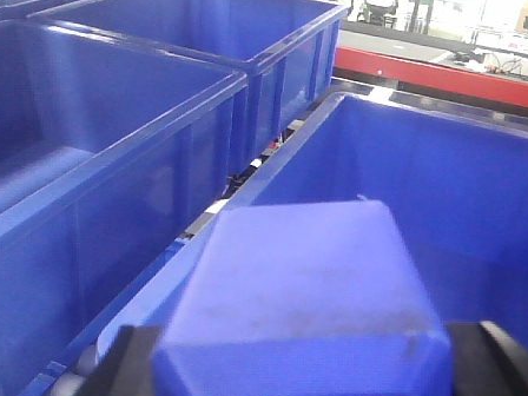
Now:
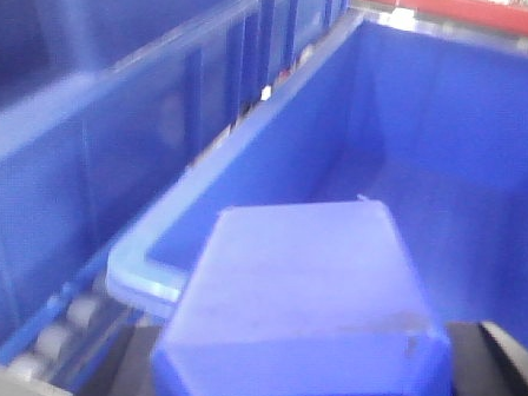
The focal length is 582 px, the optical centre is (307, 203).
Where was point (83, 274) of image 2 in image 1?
[70, 350]
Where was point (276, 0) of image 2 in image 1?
[263, 76]
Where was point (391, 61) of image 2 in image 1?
[373, 135]
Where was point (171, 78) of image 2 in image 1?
[161, 154]
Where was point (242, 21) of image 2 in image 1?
[230, 97]
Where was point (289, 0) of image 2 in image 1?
[275, 75]
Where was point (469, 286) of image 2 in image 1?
hidden
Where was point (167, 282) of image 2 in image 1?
hidden
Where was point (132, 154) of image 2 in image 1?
[122, 228]
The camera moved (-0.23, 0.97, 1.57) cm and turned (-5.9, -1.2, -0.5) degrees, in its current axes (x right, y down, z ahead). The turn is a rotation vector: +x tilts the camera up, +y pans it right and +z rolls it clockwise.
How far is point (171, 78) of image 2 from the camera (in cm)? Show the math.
Same point in image 1: (161, 154)
Lens distortion: small
With the camera's turn undone = (161, 154) rotated by (5.9, 1.2, 0.5) degrees = (173, 92)
Parallax in y = 92 - 78 = 14 px
Pixels from centre = 92 - 203 = -111 px
Depth = (focal length * move down - pixels from centre * move ahead) / parallax = (582 * 0.97 - (-111) * 1.57) / 14 = (564.54 - (-174.27)) / 14 = 738.81 / 14 = 52.8 cm
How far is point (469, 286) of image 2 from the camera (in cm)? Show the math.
Same point in image 1: hidden, so can't triangulate
Depth: about 56.1 cm
